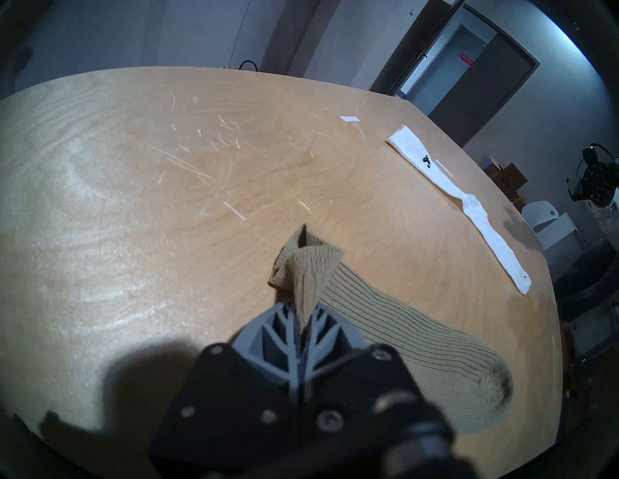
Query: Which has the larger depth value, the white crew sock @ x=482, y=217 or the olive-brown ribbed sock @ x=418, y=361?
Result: white crew sock
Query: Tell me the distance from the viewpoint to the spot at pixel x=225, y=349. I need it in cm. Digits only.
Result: 7.8
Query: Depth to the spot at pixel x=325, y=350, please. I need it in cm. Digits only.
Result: 8.2
